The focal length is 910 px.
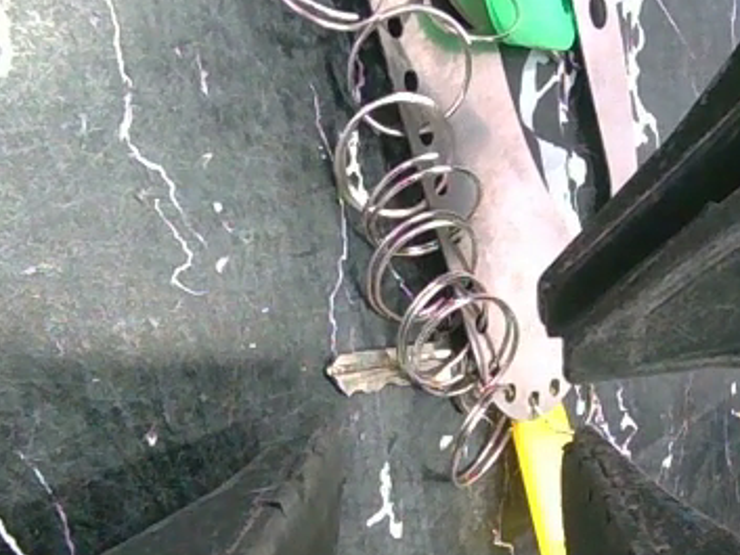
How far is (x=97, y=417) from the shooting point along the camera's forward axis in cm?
13.6

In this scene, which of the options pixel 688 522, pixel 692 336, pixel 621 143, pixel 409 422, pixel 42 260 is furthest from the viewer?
pixel 621 143

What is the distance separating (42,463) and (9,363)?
15mm

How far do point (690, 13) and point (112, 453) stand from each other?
196 millimetres

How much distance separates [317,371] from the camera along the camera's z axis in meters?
0.164

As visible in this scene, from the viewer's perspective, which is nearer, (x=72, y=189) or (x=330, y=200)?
(x=72, y=189)

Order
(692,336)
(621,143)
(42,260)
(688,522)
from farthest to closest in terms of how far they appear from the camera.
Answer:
1. (621,143)
2. (692,336)
3. (42,260)
4. (688,522)

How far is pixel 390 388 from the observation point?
6.93 inches

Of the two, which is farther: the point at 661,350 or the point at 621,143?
the point at 621,143

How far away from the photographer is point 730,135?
14.6 centimetres

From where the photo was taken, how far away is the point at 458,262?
18.0 cm

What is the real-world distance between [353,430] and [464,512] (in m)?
0.039

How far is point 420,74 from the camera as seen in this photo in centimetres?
17.3

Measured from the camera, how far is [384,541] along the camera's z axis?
6.96 inches

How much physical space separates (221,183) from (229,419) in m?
0.039

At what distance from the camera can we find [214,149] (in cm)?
14.8

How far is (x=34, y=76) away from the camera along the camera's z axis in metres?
0.128

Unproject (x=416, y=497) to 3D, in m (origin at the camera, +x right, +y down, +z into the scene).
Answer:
(0.010, 0.045, 0.182)

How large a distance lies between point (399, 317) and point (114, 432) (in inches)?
2.38

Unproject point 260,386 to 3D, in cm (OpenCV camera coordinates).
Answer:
(-1.8, 1.9, 15.5)

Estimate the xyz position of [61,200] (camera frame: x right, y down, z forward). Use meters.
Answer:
(-0.042, -0.011, 0.131)

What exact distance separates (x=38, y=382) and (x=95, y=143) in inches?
1.36

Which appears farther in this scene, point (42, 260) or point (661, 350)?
point (661, 350)
